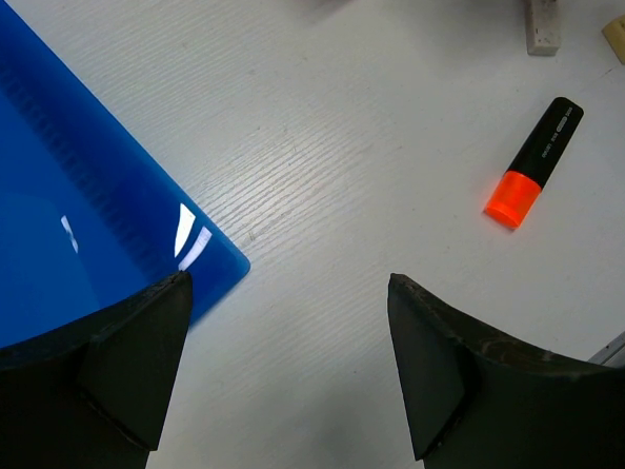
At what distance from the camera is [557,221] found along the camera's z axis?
11.81 inches

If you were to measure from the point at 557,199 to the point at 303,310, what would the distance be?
20.1 centimetres

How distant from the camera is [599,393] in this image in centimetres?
4.5

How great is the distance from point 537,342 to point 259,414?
0.641 feet

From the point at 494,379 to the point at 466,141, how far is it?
269 mm

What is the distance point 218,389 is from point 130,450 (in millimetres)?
176

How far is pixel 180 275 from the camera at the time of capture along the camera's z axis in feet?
0.463

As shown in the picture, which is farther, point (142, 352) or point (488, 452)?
point (142, 352)

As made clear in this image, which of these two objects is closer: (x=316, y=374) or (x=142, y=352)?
(x=142, y=352)

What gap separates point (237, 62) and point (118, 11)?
3.85 inches

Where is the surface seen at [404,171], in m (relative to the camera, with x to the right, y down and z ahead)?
(0.066, -0.045, 0.298)

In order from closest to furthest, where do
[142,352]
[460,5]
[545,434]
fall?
1. [545,434]
2. [142,352]
3. [460,5]

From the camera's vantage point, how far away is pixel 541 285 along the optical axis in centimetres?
29.2

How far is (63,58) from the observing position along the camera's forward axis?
292mm

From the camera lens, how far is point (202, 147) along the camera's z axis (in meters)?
0.290

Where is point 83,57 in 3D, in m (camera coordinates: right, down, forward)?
(-0.167, -0.129, 0.294)

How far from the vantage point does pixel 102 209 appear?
0.866 ft

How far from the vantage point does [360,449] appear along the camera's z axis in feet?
0.878

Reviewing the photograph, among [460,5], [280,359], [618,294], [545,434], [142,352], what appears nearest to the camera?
[545,434]

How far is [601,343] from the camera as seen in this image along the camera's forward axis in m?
0.289

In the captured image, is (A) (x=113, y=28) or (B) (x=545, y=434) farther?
(A) (x=113, y=28)

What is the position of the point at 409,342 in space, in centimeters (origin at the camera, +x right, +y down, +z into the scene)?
(2.8, 3.1, 11.8)

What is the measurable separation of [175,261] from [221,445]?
122 millimetres
